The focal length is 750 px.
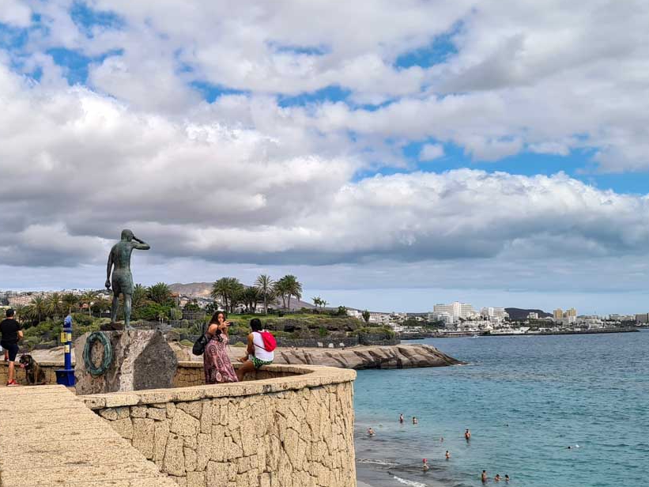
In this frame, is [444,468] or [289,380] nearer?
[289,380]

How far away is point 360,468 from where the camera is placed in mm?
29362

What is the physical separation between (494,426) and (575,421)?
5.76 m

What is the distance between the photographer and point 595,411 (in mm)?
51310

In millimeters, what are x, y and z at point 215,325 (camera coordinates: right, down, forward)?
(-1619, 1215, 11002)

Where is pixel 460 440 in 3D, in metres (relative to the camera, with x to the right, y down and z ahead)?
(6.91, 10.12, 39.13)

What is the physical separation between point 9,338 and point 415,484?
1622 centimetres

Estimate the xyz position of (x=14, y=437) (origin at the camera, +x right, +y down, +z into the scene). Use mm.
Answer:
(-1770, 1112, 4147)

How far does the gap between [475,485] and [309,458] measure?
20.8m

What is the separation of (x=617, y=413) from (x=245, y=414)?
1862 inches

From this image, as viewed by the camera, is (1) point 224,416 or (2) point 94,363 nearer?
(1) point 224,416

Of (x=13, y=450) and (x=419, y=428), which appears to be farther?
(x=419, y=428)

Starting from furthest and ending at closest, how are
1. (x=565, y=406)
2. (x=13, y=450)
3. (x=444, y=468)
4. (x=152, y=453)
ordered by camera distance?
(x=565, y=406), (x=444, y=468), (x=152, y=453), (x=13, y=450)

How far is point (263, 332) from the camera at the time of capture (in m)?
11.4

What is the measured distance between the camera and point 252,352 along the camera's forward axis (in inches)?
462

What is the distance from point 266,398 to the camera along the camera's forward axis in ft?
27.2

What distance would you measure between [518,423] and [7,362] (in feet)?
115

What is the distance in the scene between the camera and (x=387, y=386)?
72587mm

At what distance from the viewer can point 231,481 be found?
7.86 meters

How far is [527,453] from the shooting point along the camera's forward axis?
36058 mm

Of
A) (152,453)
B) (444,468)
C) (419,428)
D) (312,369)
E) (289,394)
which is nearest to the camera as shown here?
(152,453)

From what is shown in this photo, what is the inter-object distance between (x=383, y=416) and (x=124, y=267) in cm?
3783

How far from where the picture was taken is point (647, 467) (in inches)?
1310
